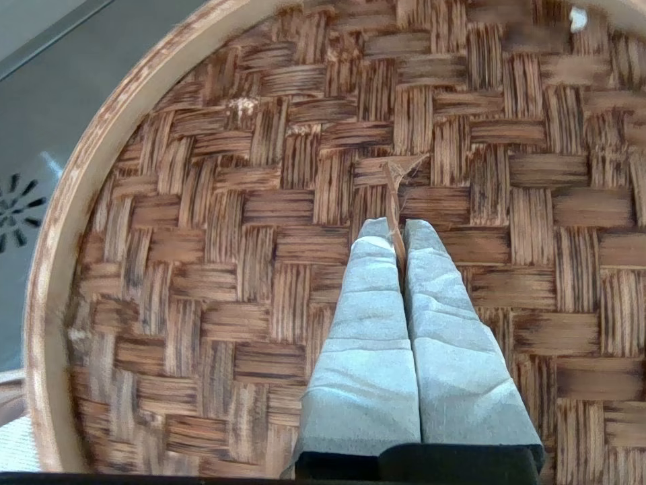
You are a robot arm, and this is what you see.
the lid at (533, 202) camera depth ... 5.9 inches
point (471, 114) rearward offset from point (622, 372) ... 1.3 inches
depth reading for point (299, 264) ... 6.6 inches
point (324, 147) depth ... 7.0 inches
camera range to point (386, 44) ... 7.0 inches
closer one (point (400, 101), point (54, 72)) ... point (400, 101)
